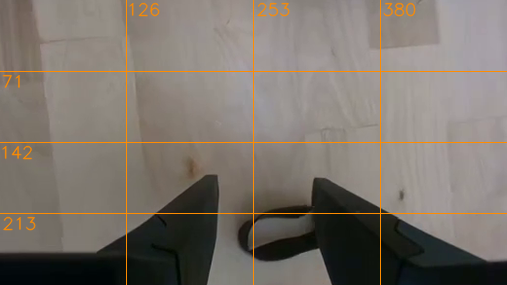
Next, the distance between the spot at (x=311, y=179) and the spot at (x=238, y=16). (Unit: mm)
105
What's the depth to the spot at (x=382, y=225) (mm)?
72
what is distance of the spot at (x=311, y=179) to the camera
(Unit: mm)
192
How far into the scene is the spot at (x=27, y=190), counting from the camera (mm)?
163
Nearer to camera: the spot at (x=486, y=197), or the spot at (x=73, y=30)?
spot at (x=73, y=30)
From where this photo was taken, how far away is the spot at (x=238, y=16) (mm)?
180
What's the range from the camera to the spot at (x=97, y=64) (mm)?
167
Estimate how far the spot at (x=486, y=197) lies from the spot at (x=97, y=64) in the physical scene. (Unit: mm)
255
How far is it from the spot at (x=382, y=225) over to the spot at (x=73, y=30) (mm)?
175
